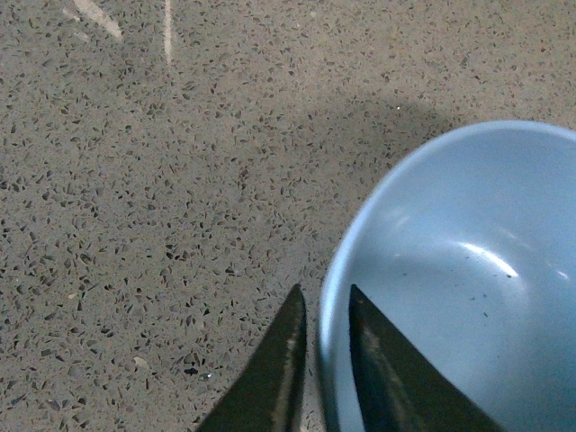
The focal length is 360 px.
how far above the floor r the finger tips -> 0.035 meters
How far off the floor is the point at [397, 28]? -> 0.000 meters
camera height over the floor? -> 0.135 meters
